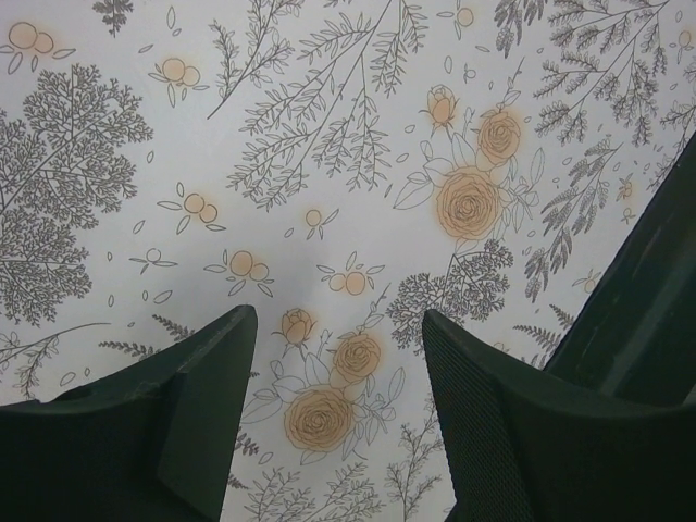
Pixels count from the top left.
Prompt: What's the camera depth reading for the point at (511,482)? I need it in cm.
Response: 7.1 cm

Prompt: How far into the scene is the point at (431,24), counting from the camera? I need it in cm.
Response: 21.7 cm

Prompt: Please tell me the depth of the point at (126,283) as seen from the camera. I need it in cm.
Response: 20.3 cm

Prompt: Which is at a greater distance from the camera, the point at (251,424) or the point at (235,32)?
Response: the point at (251,424)

